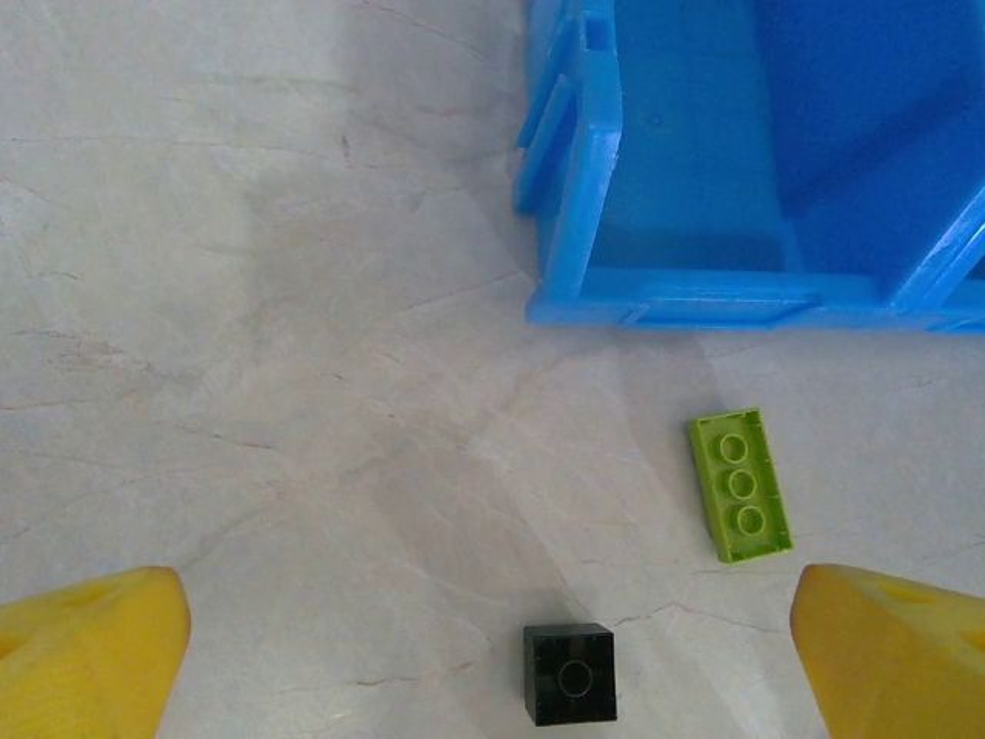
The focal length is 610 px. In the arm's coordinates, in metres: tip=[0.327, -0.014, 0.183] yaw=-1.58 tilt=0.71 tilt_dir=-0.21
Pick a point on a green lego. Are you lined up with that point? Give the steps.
Green lego: at (744, 504)
Going straight down, the gripper lands at: (420, 548)
Error right in the picture: about 0.141 m
Error up in the picture: about 0.016 m
Picture right, in the arm's axes = (cos(yaw), sin(yaw)) = (cos(-1.58), sin(-1.58)) = (-0.009, -1.000)
Picture up, in the arm's axes = (-sin(yaw), cos(yaw)) = (1.000, -0.009)
Move = error right * picture right + error up * picture up = 0.141 * (-0.009, -1.000) + 0.016 * (1.000, -0.009) = (0.015, -0.141) m
New position = tip + move = (0.327, -0.014) + (0.015, -0.141) = (0.342, -0.155) m
Distance to move = sqrt(0.015^2 + (-0.141)^2) = 0.142 m
Lined up (within 0.02 m)? 0.142 >= 0.02, so no
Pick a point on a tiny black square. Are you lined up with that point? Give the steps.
Tiny black square: at (570, 661)
Going straight down, the gripper lands at: (420, 548)
Error right in the picture: about 0.055 m
Error up in the picture: about -0.041 m
Picture right, in the arm's axes = (cos(yaw), sin(yaw)) = (cos(-1.58), sin(-1.58)) = (-0.009, -1.000)
Picture up, in the arm's axes = (-sin(yaw), cos(yaw)) = (1.000, -0.009)
Move = error right * picture right + error up * picture up = 0.055 * (-0.009, -1.000) + (-0.041) * (1.000, -0.009) = (-0.041, -0.055) m
New position = tip + move = (0.327, -0.014) + (-0.041, -0.055) = (0.286, -0.069) m
Distance to move = sqrt((-0.041)^2 + (-0.055)^2) = 0.069 m
Lined up (within 0.02 m)? 0.069 >= 0.02, so no
